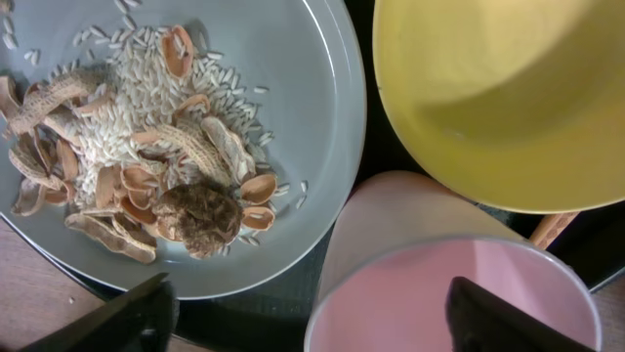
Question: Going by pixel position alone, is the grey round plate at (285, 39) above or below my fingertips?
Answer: above

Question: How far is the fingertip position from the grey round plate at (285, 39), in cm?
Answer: 10.1 centimeters

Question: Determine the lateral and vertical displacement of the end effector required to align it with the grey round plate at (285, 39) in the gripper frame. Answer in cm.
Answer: 1.1 centimeters left and 6.8 centimeters up

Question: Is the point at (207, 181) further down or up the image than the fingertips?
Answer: up

